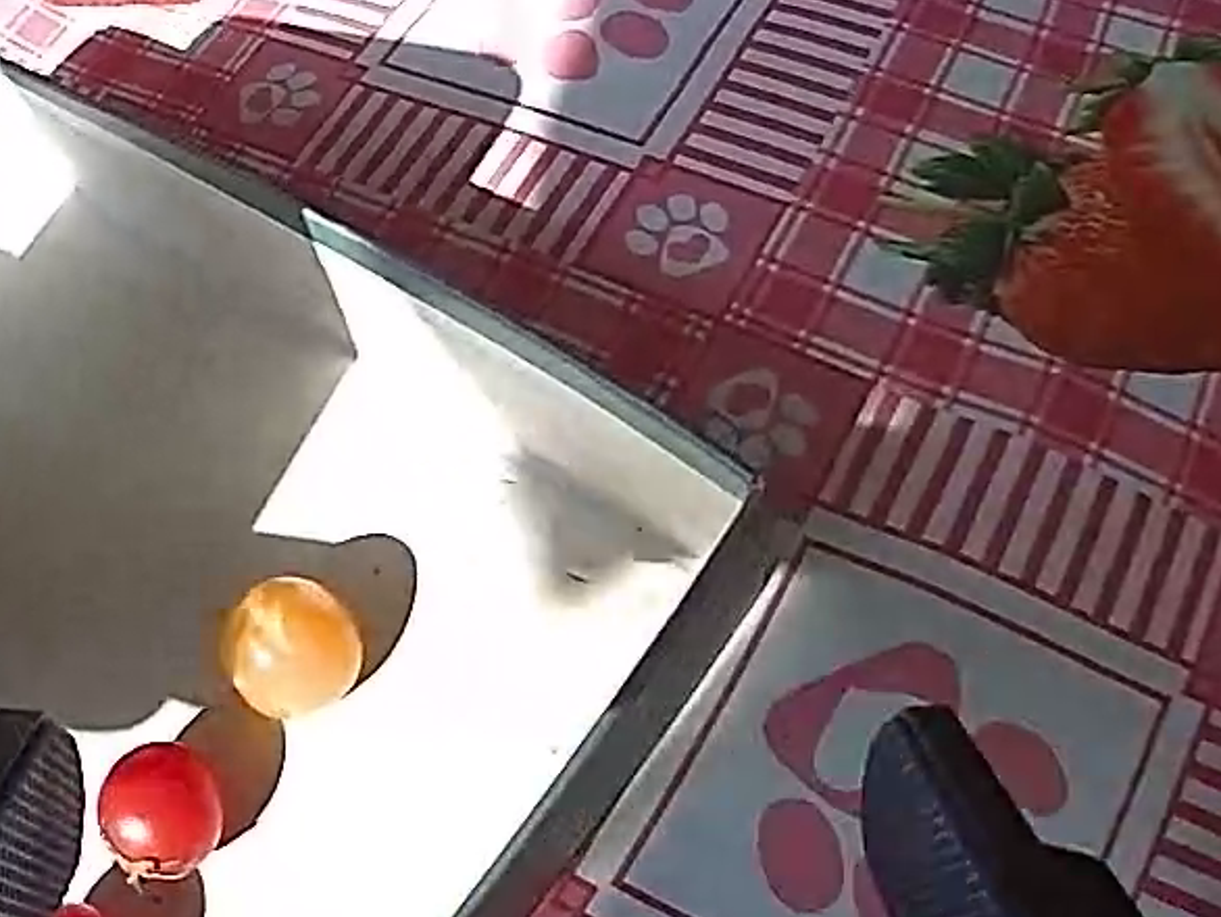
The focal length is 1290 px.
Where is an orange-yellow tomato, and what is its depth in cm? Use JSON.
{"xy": [286, 634], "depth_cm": 18.3}
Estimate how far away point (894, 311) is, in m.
0.211
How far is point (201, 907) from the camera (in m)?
0.182
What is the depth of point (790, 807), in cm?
17.3
